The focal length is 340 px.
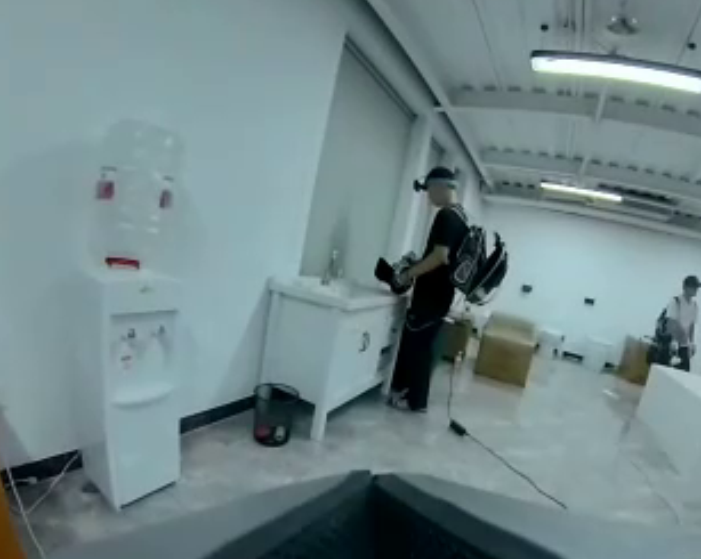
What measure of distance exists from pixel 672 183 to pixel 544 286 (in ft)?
8.126

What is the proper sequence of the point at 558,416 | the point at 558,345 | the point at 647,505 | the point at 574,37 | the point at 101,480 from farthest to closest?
1. the point at 558,345
2. the point at 558,416
3. the point at 574,37
4. the point at 647,505
5. the point at 101,480

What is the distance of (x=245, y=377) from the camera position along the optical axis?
191.2 centimetres

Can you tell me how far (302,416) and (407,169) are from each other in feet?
8.667

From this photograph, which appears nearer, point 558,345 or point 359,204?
point 359,204

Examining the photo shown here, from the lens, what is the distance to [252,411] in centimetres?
197.6

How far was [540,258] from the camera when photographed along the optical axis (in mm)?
5239

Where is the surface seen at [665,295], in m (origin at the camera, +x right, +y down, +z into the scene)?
(4.979, 0.159, 4.257)

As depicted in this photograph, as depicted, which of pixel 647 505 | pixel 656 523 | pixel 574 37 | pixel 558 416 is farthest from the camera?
pixel 558 416

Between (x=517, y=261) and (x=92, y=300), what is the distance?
5750 mm

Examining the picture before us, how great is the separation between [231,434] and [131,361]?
2.833 ft

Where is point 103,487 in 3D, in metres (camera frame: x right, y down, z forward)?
(-0.934, 0.752, 1.006)

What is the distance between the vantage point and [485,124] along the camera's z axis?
4.006 metres

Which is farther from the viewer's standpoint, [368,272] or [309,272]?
[368,272]

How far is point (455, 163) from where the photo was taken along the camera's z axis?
4556 millimetres

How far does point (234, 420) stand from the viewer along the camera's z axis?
1.827 metres

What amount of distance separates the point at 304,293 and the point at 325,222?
83.4 cm

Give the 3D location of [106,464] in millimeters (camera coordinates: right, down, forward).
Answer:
(-863, 625, 969)

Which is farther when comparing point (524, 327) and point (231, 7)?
point (524, 327)

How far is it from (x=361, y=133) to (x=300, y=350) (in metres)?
1.814

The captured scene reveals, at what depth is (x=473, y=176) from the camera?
5223 millimetres

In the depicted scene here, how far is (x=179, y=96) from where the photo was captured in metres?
1.268

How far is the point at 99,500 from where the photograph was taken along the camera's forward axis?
0.995m
